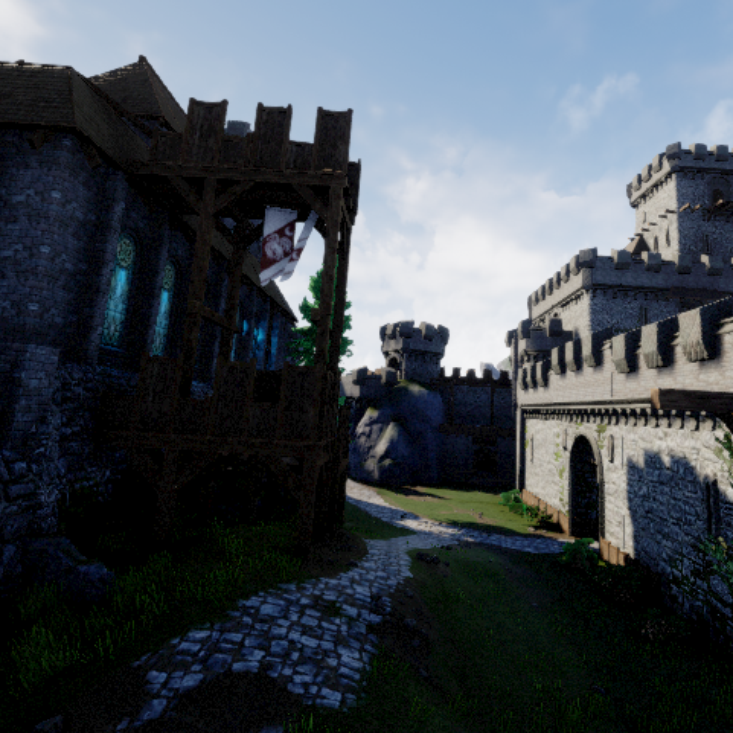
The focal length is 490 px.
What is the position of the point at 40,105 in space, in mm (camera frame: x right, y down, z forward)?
(-8814, -7132, 13506)

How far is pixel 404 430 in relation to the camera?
169 ft

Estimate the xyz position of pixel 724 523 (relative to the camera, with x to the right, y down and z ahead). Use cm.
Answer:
(1251, 545, 1651)

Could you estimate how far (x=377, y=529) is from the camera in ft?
99.5

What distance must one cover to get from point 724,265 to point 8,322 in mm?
54391

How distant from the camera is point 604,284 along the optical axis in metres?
44.6

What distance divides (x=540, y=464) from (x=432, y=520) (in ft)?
36.0

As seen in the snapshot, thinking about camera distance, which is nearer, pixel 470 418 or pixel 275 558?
pixel 275 558

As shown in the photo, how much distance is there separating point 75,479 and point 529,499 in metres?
35.9

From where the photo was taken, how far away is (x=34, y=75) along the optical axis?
581 inches

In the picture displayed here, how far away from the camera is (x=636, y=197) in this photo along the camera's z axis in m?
59.3

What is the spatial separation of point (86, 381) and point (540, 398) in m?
32.1

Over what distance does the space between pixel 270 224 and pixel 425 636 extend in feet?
43.3

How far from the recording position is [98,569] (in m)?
11.1

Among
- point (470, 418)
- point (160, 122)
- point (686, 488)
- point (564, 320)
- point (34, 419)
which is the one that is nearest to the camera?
point (34, 419)

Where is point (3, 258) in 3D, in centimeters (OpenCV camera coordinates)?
(-915, -282, 1309)

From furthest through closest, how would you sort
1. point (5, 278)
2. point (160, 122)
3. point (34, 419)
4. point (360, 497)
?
point (360, 497)
point (160, 122)
point (5, 278)
point (34, 419)

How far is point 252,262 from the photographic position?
31922 mm

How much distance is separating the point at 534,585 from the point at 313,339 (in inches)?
892

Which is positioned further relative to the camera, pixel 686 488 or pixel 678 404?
pixel 686 488

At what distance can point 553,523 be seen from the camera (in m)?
34.2

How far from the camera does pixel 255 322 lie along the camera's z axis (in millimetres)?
31082
